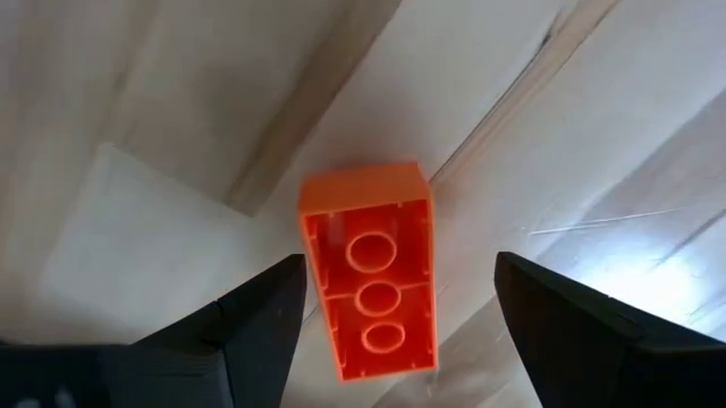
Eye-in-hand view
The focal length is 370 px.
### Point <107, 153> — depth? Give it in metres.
0.102 meters

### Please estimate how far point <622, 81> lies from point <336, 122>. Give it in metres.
0.082 meters

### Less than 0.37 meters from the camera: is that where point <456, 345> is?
yep

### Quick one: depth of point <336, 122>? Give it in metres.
0.103 meters

